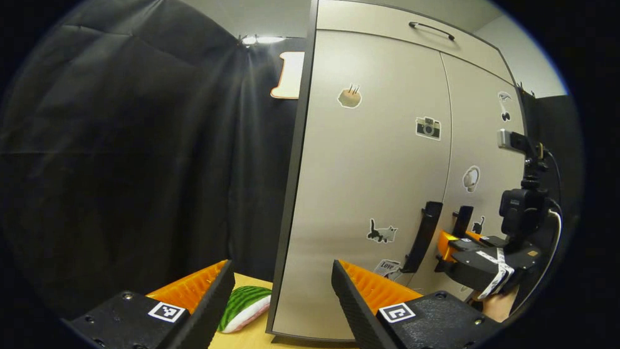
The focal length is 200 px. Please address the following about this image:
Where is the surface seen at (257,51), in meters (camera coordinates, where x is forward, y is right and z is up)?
(0.853, -0.254, 0.742)

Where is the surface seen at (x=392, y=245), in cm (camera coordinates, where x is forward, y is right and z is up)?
(29.8, 14.2, -13.3)

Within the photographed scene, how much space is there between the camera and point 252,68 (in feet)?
2.826

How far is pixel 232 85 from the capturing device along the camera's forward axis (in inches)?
31.63

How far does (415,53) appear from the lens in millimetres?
270

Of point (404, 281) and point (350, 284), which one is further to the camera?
point (404, 281)

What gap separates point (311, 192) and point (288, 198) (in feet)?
0.121

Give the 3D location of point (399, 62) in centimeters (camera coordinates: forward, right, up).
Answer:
(27.5, 16.4, 21.9)

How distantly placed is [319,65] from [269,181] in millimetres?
692

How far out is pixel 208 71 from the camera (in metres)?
0.603

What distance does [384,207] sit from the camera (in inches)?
11.61

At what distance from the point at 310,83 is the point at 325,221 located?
24.9cm

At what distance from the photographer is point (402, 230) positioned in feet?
0.967

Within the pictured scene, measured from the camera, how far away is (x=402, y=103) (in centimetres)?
28.1

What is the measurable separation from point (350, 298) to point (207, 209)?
81.2 cm

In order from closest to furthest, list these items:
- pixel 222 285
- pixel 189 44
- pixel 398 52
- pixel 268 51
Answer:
1. pixel 222 285
2. pixel 398 52
3. pixel 189 44
4. pixel 268 51

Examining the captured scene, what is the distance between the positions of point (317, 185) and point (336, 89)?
17.3 centimetres

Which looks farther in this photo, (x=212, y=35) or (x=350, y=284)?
(x=212, y=35)

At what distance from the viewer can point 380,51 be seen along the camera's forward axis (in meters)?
0.276

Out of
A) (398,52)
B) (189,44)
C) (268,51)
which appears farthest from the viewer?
(268,51)

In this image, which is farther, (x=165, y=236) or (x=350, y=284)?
(x=165, y=236)

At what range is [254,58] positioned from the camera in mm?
857

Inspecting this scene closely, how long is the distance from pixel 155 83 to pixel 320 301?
727 mm
